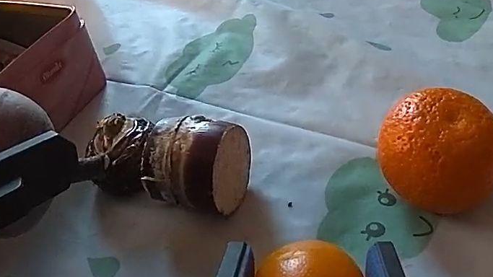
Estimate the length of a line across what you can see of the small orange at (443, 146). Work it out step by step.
True size ≈ 4.3 cm
Endpoints: (406, 200), (476, 99)
Size in pixels = √((476 - 406)² + (200 - 99)²) = 123 px
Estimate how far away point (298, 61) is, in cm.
22.4
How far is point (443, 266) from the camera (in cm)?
13.9
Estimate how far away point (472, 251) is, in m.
0.14
